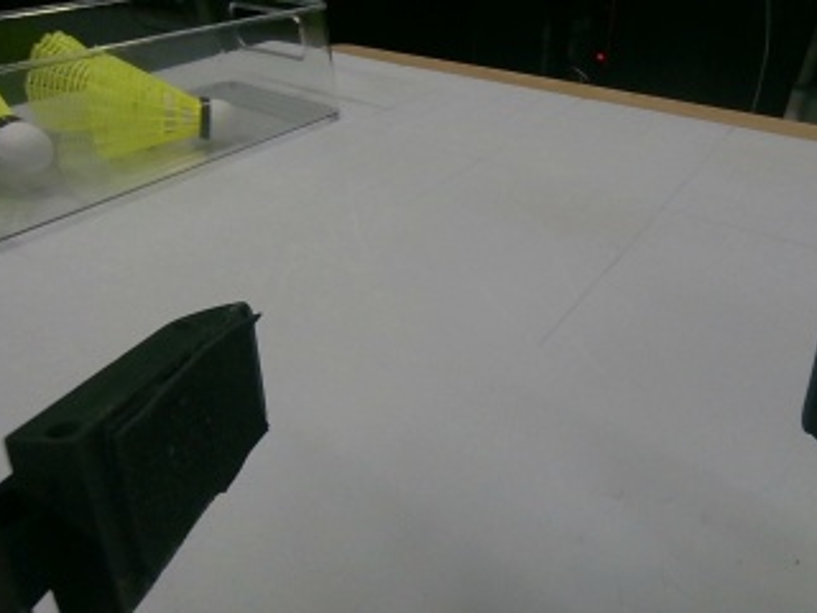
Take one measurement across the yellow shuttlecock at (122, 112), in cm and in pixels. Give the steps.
Physical span: about 4.8 cm
Edges: (105, 154), (140, 71)
Apparent span = sqrt((140 - 105)^2 + (154 - 71)^2) = 90 px
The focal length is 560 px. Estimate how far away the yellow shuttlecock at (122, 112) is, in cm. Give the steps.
Depth = focal length * physical span / apparent span = 560 * 4.8 / 90 = 29.9 cm
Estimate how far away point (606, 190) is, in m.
0.329
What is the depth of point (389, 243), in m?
0.279
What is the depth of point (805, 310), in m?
0.241
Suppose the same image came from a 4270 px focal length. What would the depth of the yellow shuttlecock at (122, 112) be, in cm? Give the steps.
Depth = focal length * physical span / apparent span = 4270 * 4.8 / 90 = 227.7 cm
